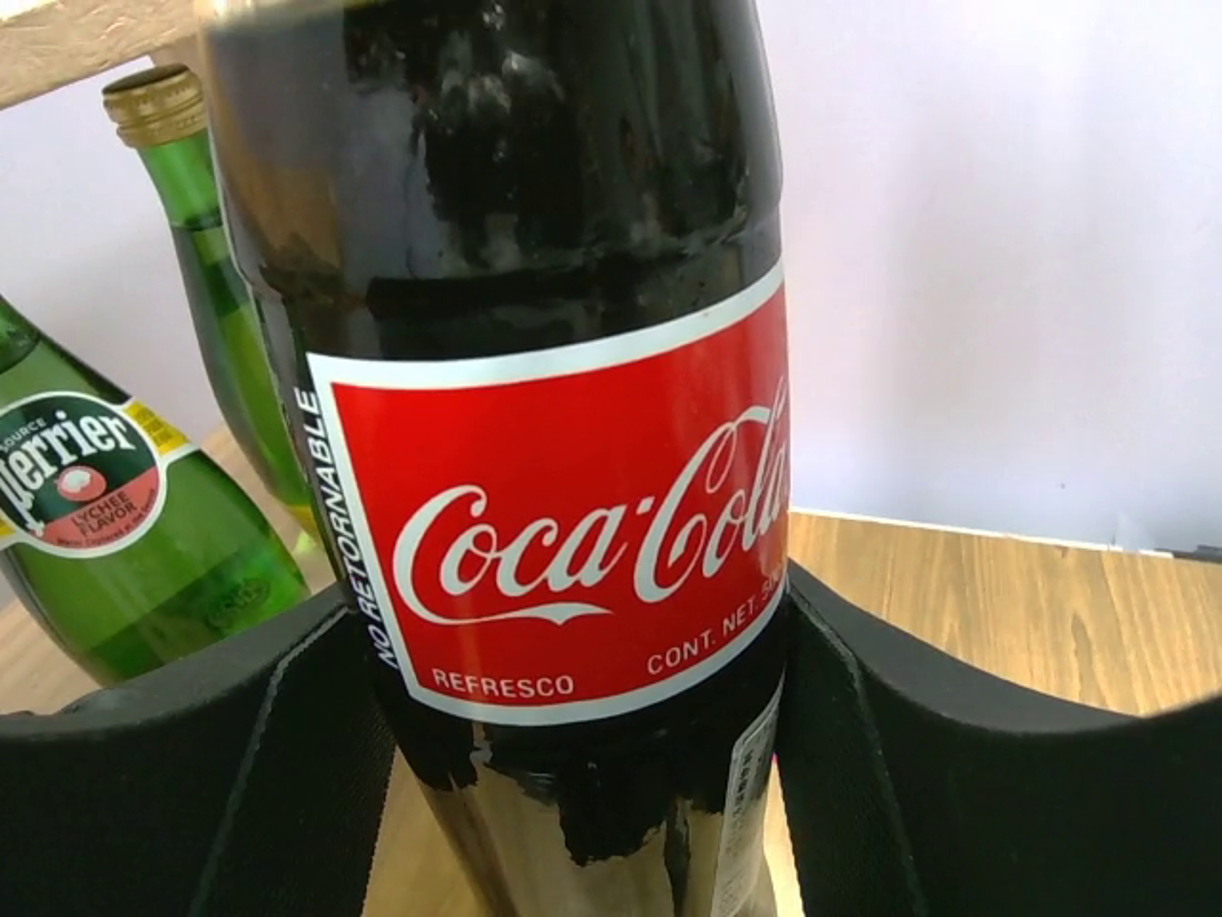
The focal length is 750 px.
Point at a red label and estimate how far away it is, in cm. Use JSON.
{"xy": [558, 530], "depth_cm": 7.5}
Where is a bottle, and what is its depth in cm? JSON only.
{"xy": [503, 220], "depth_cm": 6.3}
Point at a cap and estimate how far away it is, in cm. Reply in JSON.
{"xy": [155, 106], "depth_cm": 21.8}
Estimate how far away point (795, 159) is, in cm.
46.4
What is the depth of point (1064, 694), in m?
0.444
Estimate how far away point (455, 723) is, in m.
0.088
